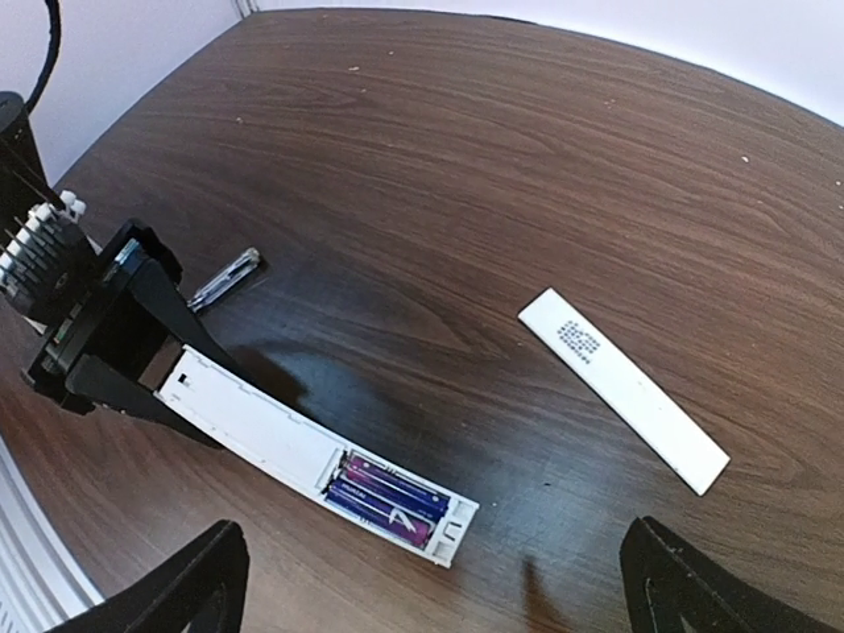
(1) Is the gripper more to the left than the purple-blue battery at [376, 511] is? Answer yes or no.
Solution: No.
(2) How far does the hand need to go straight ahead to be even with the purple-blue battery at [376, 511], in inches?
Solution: 2.2 in along the approach axis.
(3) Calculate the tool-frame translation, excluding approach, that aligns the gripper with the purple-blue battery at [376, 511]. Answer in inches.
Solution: Shift 0.9 in left and 1.9 in down.
